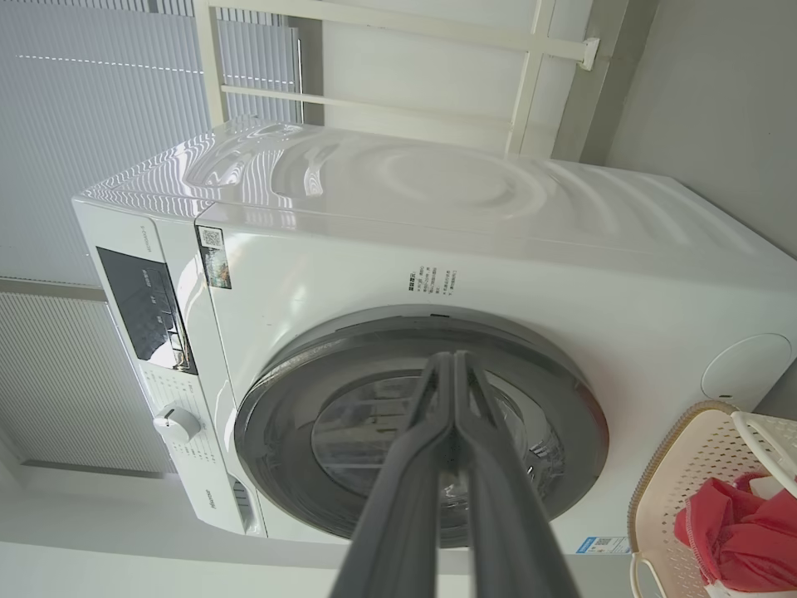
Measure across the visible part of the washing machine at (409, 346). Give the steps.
Actual size ~ 77.4 cm
Opposite edges: (111, 308), (764, 393)
Size in the image = sqrt((764 - 111)**2 + (393 - 308)**2) = 659 px
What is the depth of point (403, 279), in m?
0.420
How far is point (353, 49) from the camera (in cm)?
106.2
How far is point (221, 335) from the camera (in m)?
0.465
